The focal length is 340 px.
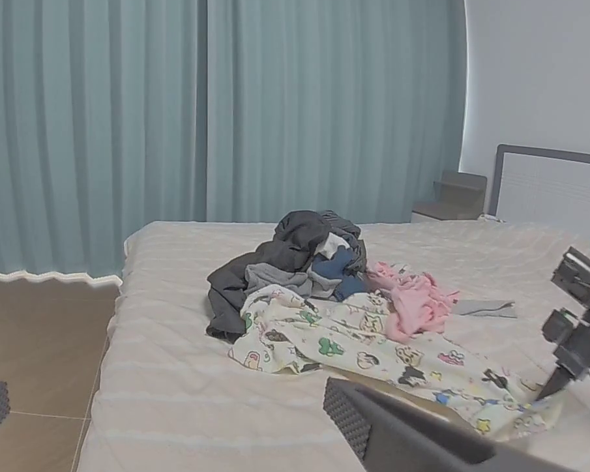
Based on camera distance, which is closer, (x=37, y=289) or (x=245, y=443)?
(x=245, y=443)

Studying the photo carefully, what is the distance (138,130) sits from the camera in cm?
148.2

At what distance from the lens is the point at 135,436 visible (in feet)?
1.186

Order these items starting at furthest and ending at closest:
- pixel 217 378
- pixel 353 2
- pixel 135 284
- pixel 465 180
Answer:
pixel 465 180 > pixel 353 2 > pixel 135 284 > pixel 217 378

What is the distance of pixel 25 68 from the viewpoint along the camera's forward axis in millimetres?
1189

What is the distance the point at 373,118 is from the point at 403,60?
416mm

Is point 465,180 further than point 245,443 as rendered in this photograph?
Yes

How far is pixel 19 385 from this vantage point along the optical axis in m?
0.797

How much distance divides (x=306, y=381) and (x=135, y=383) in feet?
0.895

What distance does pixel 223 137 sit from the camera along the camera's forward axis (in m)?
1.646

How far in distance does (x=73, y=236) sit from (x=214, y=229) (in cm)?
86.8

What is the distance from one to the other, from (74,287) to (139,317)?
1221 mm

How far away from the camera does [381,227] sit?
1.674m

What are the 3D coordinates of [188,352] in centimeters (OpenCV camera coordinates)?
(-17.6, 20.8, 56.0)

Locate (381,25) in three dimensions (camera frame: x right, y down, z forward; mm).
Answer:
(566, -1165, 1811)

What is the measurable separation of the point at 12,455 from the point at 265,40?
1.970 m

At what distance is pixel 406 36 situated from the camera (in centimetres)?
188.8

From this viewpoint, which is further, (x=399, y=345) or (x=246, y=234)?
(x=246, y=234)

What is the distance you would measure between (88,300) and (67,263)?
1.065 feet

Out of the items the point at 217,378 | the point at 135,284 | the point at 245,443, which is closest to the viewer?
the point at 245,443

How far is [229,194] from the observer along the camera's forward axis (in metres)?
1.739

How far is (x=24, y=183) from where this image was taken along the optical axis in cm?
134.6

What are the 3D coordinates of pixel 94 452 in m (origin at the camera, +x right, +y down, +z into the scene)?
(-0.221, 0.275, 0.322)
